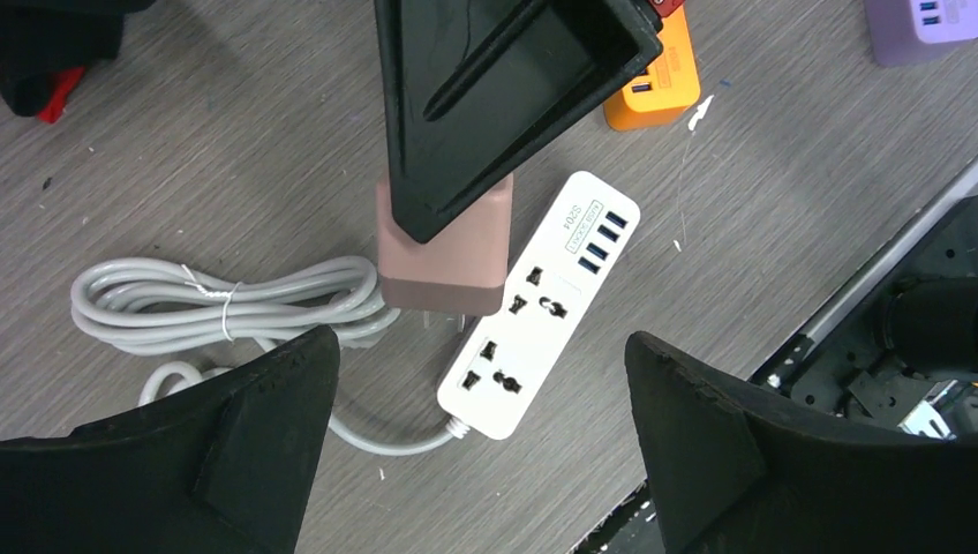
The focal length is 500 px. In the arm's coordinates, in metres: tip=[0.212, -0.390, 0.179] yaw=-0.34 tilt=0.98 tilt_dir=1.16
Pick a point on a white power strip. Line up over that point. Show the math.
White power strip: at (514, 345)
Where the gripper would land: (456, 336)
Offset right in the image: about 0.031 m
Offset up in the image: about -0.005 m
Image right, in the arm's axes = (cos(yaw), sin(yaw)) = (cos(-0.34), sin(-0.34)) = (0.943, -0.333)
Image up, in the arm's axes = (-sin(yaw), cos(yaw)) = (0.333, 0.943)
Move = offset right * image right + offset up * image up = 0.031 * (0.943, -0.333) + (-0.005) * (0.333, 0.943) = (0.028, -0.015) m
New position = tip + move = (0.212, -0.390) + (0.028, -0.015) = (0.240, -0.405) m
Distance to move = sqrt(0.028^2 + (-0.015)^2) = 0.032 m
Already lined up (within 0.02 m)? 0.032 >= 0.02, so no
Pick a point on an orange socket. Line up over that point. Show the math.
Orange socket: at (660, 92)
Where the gripper would land: (456, 336)
Offset right in the image: about 0.116 m
Offset up in the image: about 0.142 m
Image right, in the arm's axes = (cos(yaw), sin(yaw)) = (cos(-0.34), sin(-0.34)) = (0.943, -0.333)
Image up, in the arm's axes = (-sin(yaw), cos(yaw)) = (0.333, 0.943)
Move = offset right * image right + offset up * image up = 0.116 * (0.943, -0.333) + 0.142 * (0.333, 0.943) = (0.157, 0.095) m
New position = tip + move = (0.212, -0.390) + (0.157, 0.095) = (0.369, -0.295) m
Distance to move = sqrt(0.157^2 + 0.095^2) = 0.184 m
Already lined up (within 0.02 m)? 0.184 >= 0.02, so no
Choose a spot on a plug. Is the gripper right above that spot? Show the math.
Plug: at (918, 29)
Where the gripper would land: (456, 336)
Offset right in the image: about 0.289 m
Offset up in the image: about 0.193 m
Image right, in the arm's axes = (cos(yaw), sin(yaw)) = (cos(-0.34), sin(-0.34)) = (0.943, -0.333)
Image up, in the arm's axes = (-sin(yaw), cos(yaw)) = (0.333, 0.943)
Move = offset right * image right + offset up * image up = 0.289 * (0.943, -0.333) + 0.193 * (0.333, 0.943) = (0.337, 0.086) m
New position = tip + move = (0.212, -0.390) + (0.337, 0.086) = (0.549, -0.304) m
Distance to move = sqrt(0.337^2 + 0.086^2) = 0.348 m
Lined up (within 0.02 m)? 0.348 >= 0.02, so no
